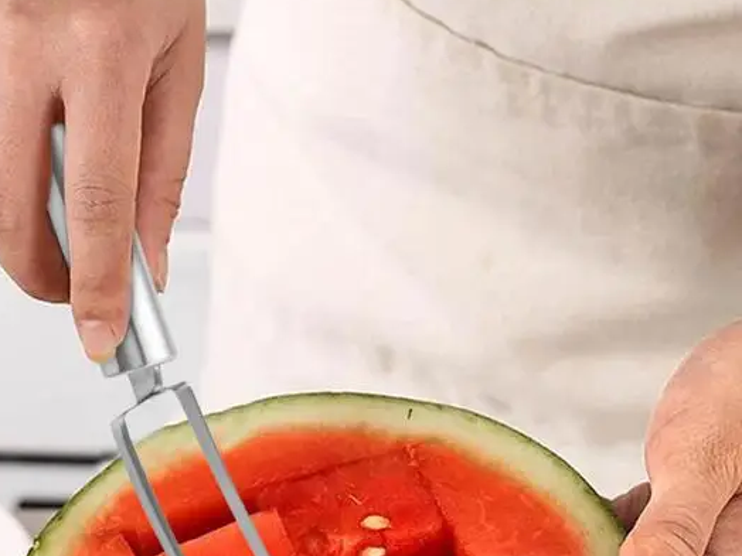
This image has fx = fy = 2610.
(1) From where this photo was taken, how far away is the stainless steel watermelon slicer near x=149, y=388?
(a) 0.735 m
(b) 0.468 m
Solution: a
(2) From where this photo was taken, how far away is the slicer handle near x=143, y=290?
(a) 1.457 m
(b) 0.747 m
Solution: b
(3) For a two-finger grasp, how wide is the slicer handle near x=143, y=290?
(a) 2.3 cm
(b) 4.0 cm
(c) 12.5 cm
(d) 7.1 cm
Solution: a
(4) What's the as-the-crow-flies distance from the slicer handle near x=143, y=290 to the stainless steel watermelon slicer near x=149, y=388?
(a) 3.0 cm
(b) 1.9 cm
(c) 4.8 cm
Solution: a
